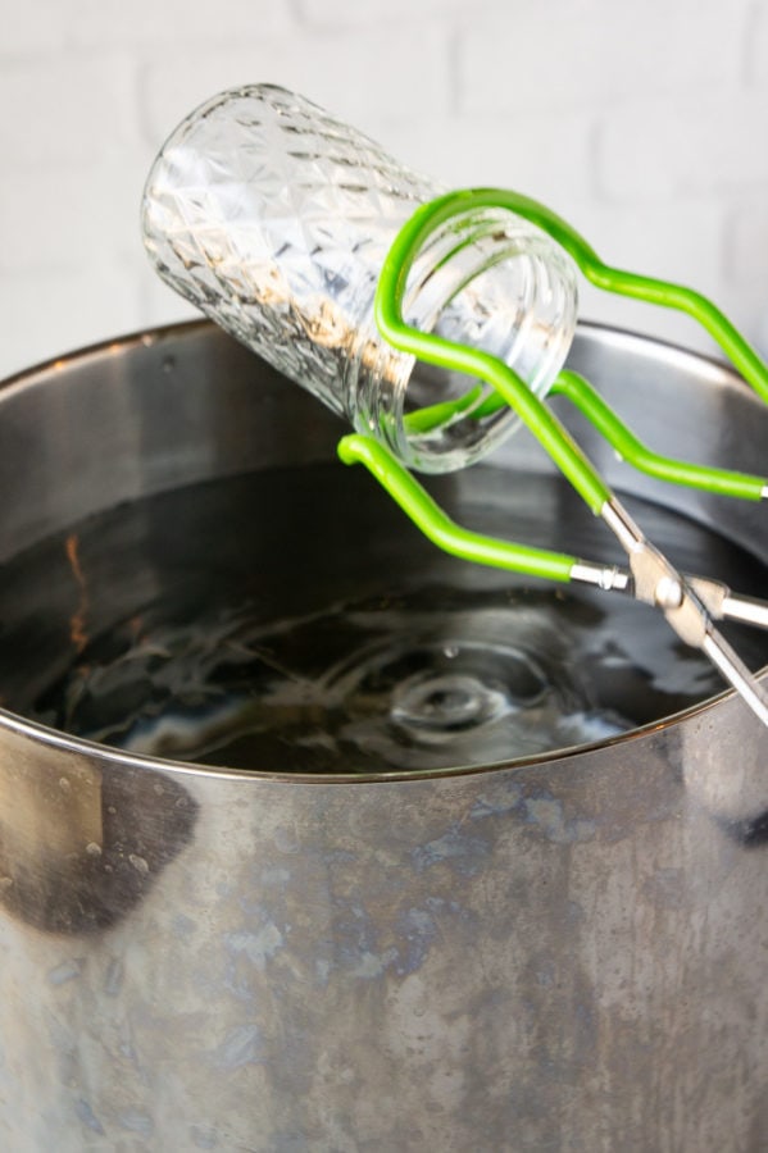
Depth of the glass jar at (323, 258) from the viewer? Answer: 66.6 cm
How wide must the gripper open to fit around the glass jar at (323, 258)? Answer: 6.3 cm
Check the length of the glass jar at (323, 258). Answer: 12.0 cm
